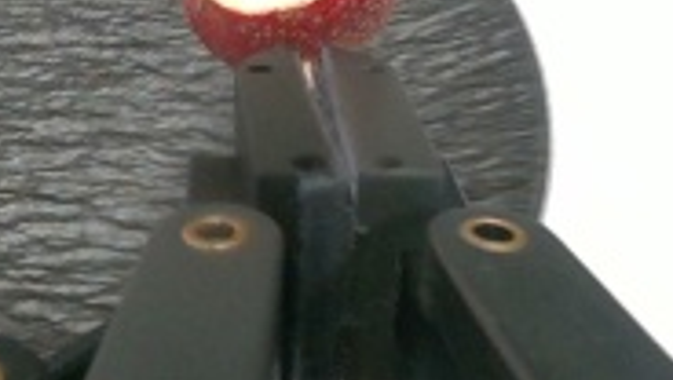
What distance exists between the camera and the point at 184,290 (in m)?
0.07

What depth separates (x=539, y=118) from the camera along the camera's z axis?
0.635ft

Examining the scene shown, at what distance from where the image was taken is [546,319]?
0.07 metres

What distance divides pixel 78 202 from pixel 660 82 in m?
0.17

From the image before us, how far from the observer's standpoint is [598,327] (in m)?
0.07

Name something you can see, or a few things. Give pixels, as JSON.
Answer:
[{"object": "skewer", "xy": [312, 71]}]

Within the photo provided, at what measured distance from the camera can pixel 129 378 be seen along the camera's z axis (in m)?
0.06

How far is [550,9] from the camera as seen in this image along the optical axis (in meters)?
0.25

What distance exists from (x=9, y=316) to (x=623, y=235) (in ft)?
0.49

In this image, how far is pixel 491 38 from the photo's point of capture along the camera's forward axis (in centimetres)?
20.8

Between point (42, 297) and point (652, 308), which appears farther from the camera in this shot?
point (652, 308)

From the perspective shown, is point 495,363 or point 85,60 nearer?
point 495,363

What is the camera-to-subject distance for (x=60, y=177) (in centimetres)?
17.6

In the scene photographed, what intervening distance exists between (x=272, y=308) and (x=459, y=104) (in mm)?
139

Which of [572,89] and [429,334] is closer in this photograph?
[429,334]

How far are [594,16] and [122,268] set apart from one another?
0.548ft

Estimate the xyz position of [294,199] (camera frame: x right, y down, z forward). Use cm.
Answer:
(-0.5, 0.1, 8.8)

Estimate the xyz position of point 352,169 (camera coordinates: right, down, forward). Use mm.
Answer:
(2, -2, 90)
